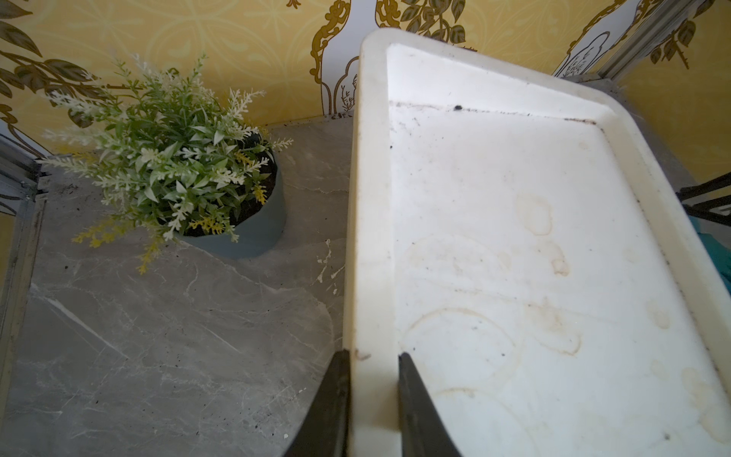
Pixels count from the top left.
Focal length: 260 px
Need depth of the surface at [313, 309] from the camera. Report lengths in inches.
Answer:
13.0 inches
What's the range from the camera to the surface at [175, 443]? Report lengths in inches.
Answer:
10.5 inches
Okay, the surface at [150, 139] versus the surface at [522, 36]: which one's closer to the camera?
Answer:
the surface at [150, 139]
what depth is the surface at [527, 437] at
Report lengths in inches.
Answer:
4.2 inches
